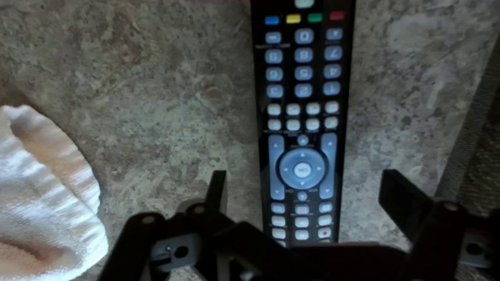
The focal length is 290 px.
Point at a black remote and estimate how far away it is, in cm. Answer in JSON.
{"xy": [302, 117], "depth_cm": 14.6}
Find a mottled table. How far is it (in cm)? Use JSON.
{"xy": [156, 98], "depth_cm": 17.2}
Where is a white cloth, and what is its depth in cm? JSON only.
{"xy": [51, 187], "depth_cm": 16.8}
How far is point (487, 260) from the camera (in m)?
0.112
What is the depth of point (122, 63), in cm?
16.4
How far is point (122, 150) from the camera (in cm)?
18.6
